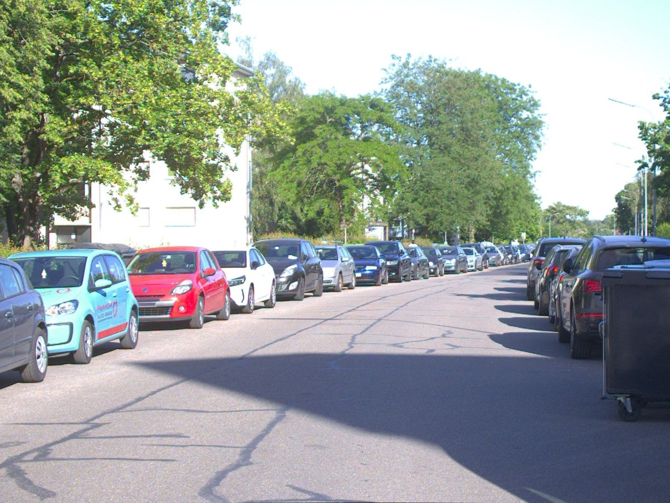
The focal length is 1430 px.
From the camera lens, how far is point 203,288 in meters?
25.4

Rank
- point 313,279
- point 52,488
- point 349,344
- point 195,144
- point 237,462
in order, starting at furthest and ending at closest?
1. point 195,144
2. point 313,279
3. point 349,344
4. point 237,462
5. point 52,488

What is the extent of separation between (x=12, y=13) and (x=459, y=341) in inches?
941

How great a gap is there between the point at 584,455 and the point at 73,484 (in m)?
3.71

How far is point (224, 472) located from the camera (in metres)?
9.62

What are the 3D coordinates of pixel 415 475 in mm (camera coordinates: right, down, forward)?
(538, 1480, 9569)

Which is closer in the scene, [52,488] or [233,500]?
[233,500]

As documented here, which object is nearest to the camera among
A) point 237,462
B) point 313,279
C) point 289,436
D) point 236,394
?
point 237,462

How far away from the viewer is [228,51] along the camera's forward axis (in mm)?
46491

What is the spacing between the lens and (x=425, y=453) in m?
10.5

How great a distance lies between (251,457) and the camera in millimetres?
10300

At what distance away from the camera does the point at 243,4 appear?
46.5 meters

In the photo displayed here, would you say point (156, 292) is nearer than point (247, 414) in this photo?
No

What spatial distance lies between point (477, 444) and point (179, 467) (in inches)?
98.0

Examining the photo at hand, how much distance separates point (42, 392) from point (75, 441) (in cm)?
429

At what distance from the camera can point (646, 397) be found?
12071mm

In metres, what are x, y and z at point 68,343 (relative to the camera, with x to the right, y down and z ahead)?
(-3.35, 1.15, 18.04)

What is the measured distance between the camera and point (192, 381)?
16.2m

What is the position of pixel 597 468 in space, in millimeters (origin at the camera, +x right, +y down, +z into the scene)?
(1810, 1487, 9889)

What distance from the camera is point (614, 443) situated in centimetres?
1121

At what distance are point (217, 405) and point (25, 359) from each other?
259 centimetres

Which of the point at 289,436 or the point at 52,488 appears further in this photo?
the point at 289,436

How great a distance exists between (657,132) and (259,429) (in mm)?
35513
